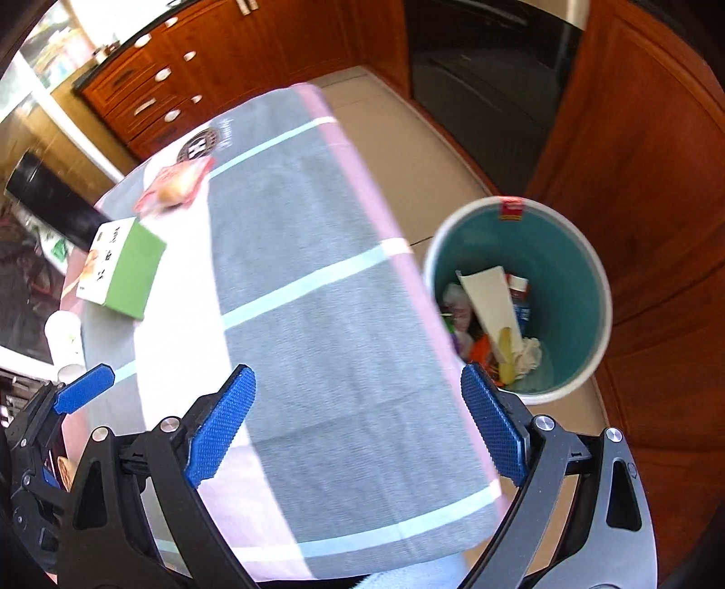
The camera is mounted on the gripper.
<question>what is distance of the point at [503, 507] to the camera
a. 0.144 metres
b. 0.204 metres</question>
<answer>a. 0.144 metres</answer>
<question>How far does the camera sit from the point at [128, 255]?
a. 0.216 metres
b. 0.370 metres</question>
<answer>a. 0.216 metres</answer>
<question>Tell me the distance between the camera and the point at [344, 410].
a. 0.110 metres
b. 0.186 metres</question>
<answer>b. 0.186 metres</answer>
<question>What's the camera depth reading for the point at [210, 180]?
a. 0.300 metres
b. 0.459 metres
c. 0.196 metres</question>
<answer>a. 0.300 metres</answer>
<question>Please compare the point at [393, 152] and the point at [445, 63] and say which is nearer to the camera.
a. the point at [445, 63]
b. the point at [393, 152]</question>
<answer>a. the point at [445, 63]</answer>
